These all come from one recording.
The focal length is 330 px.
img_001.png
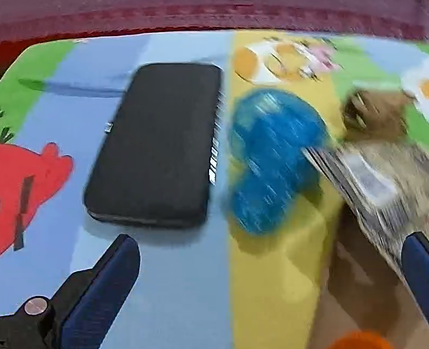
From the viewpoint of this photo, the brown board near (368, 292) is 16.1 centimetres away.
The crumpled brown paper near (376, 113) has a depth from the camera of 21.0 centimetres.
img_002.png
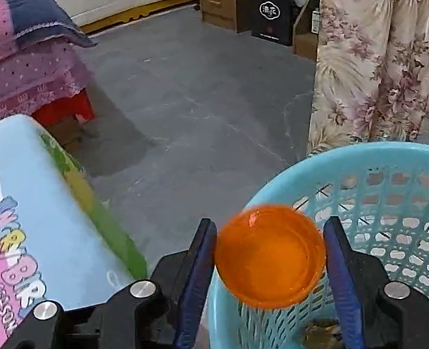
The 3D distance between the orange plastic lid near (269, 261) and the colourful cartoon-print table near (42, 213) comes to 20.5 centimetres.
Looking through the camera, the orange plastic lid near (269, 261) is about 11.4 centimetres away.
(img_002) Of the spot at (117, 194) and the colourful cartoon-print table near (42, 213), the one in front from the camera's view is the colourful cartoon-print table near (42, 213).
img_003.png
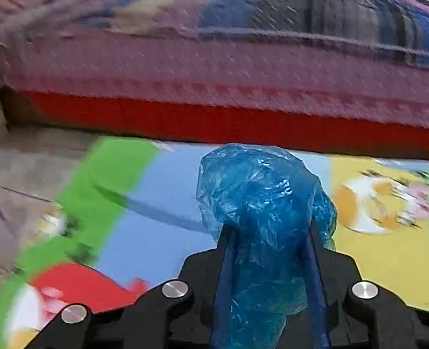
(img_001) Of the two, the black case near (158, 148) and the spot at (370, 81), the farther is the spot at (370, 81).
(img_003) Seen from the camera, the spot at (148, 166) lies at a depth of 35.5 centimetres.
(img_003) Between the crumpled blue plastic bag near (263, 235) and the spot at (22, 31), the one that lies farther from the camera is the spot at (22, 31).
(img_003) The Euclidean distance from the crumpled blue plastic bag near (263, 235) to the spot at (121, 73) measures 109.6 centimetres.
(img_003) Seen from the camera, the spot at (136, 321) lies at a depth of 6.8 centimetres.
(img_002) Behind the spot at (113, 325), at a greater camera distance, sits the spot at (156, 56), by 163.5 centimetres.
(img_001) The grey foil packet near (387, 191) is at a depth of 16.3 centimetres.
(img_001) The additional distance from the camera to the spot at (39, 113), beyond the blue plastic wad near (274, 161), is 9.2 centimetres.
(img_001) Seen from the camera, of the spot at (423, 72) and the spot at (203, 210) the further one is the spot at (423, 72).
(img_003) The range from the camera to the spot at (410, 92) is 83.6 centimetres.
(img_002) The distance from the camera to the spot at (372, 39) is 53.1 centimetres.
